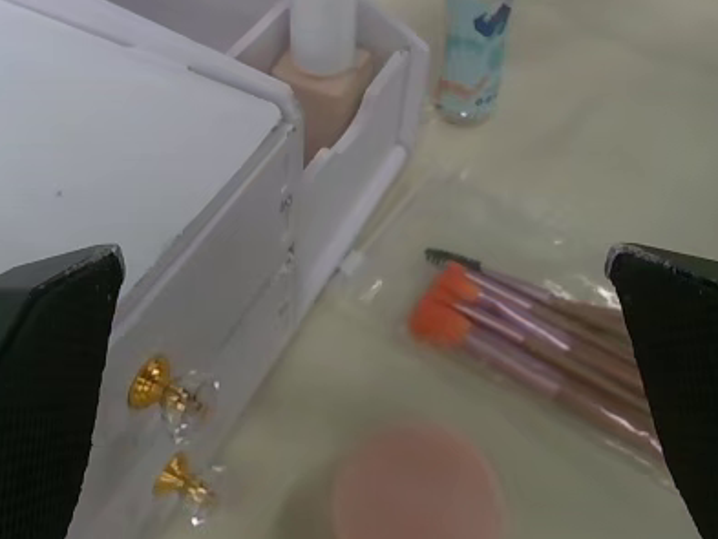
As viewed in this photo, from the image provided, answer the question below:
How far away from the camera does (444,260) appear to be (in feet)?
0.999

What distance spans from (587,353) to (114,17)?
20.7 cm

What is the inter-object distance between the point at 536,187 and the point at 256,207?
187 millimetres

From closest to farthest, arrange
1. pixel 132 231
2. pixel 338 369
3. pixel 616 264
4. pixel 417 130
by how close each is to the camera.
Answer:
pixel 616 264 < pixel 132 231 < pixel 338 369 < pixel 417 130

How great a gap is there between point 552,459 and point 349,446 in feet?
0.231

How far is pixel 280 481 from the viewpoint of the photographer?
25.0cm

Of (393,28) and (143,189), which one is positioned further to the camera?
(393,28)

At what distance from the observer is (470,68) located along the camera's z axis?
33.8cm

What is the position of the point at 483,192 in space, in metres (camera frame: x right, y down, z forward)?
(0.057, -0.036, 0.337)

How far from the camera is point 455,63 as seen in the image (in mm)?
340

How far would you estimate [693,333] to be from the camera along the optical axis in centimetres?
8.5

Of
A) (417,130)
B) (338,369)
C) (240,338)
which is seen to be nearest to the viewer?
(240,338)

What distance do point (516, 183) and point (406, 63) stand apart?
0.274 feet

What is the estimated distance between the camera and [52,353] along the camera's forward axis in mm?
75

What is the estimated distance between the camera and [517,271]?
31.1 centimetres

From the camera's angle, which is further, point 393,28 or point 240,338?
point 393,28

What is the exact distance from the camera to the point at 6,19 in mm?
206

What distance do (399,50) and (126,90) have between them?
0.140 meters

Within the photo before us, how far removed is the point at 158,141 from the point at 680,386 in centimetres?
13.7

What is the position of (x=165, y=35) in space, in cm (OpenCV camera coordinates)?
(-5.6, -6.8, 19.9)

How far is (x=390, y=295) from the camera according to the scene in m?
0.299

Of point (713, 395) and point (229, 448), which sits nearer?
point (713, 395)

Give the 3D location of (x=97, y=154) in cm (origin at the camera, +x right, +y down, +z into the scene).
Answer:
(-6.7, -2.9, 17.6)
